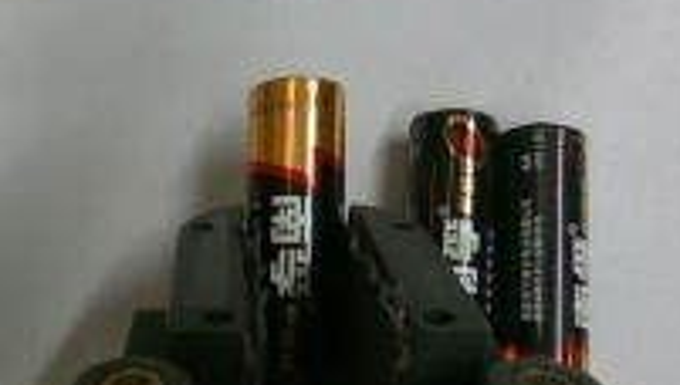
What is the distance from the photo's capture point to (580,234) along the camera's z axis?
11.6 cm

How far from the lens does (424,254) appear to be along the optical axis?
0.09 m

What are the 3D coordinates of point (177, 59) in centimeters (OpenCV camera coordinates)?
(-2.8, -2.3, 12.6)

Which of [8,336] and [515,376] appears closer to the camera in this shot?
[515,376]

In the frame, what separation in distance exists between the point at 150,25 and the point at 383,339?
7.8 cm

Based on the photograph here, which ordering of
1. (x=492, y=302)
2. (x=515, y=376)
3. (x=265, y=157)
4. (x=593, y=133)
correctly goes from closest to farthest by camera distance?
(x=515, y=376) → (x=265, y=157) → (x=492, y=302) → (x=593, y=133)

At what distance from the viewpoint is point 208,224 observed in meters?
0.09

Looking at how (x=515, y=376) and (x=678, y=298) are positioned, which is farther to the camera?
(x=678, y=298)

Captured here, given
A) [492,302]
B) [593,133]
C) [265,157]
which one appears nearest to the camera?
[265,157]

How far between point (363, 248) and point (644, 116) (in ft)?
0.24

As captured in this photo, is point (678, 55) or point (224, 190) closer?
point (224, 190)

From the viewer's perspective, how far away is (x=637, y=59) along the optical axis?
14.0 centimetres

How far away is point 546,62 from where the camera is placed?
0.14 meters

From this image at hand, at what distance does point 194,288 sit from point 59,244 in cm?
4.8

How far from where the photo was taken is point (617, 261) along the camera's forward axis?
129 millimetres

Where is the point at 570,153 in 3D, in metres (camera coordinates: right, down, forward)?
(0.034, -0.006, 0.118)

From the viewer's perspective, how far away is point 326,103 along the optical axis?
0.09 m

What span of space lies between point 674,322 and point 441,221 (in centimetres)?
4.6

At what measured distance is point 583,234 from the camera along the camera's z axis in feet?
0.38

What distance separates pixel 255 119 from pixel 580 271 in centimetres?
5.4

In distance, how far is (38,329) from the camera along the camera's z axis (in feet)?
0.36

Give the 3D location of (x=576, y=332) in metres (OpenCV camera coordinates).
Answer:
(0.034, 0.021, 0.112)

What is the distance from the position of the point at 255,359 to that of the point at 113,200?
5.2 cm
